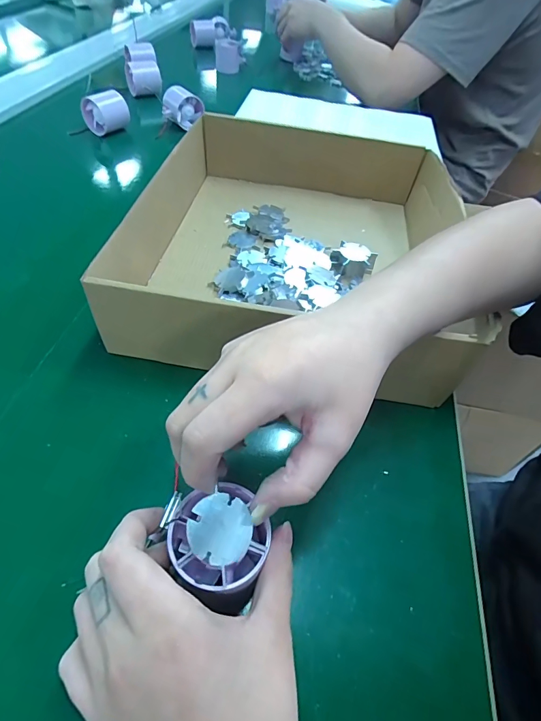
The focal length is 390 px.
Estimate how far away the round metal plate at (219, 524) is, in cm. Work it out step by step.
Edges: (216, 489), (216, 568)
True size ≈ 3.9 cm
Size in pixels = 568 − 489 = 79 px
Depth = focal length × true size / size in pixels = 390 × 3.9 / 79 = 19.3 cm
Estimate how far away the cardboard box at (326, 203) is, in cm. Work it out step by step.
Edges: (94, 319), (499, 319)
True size ≈ 43.0 cm
Size in pixels = 499 − 94 = 405 px
Depth = focal length × true size / size in pixels = 390 × 43.0 / 405 = 41.4 cm
